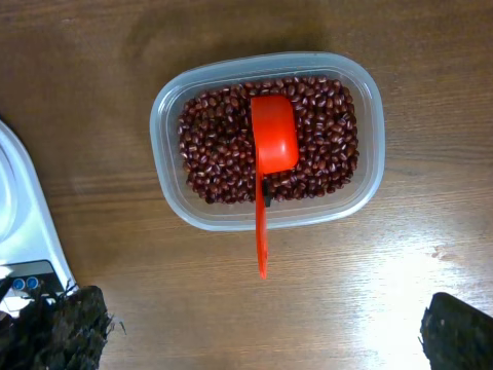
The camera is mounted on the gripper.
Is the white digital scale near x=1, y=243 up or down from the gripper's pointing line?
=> down
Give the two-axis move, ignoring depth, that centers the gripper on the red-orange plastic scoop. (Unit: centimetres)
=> 0.2 right, then 1.4 up
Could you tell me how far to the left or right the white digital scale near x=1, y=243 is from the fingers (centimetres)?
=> 25.4 left
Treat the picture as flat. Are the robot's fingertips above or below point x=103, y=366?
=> above
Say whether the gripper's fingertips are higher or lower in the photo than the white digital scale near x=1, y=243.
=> lower
